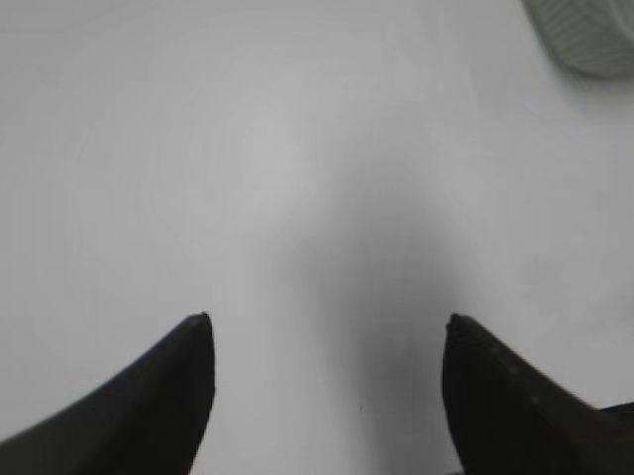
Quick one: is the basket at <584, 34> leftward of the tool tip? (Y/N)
N
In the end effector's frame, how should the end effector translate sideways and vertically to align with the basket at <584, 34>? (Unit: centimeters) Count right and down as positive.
[14.0, -7.2]
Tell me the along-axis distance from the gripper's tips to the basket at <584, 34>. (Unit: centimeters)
18.1
